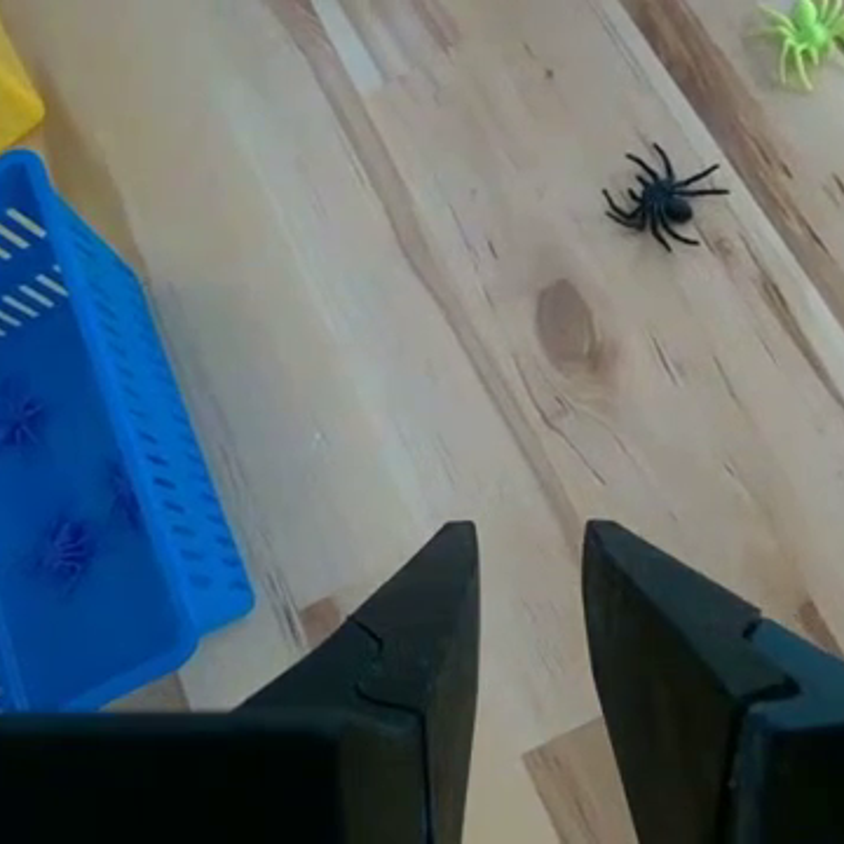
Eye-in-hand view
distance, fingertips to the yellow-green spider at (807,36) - 19.7 cm
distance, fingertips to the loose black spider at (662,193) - 15.3 cm
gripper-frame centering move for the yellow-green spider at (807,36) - right 9.0 cm, up 8.4 cm
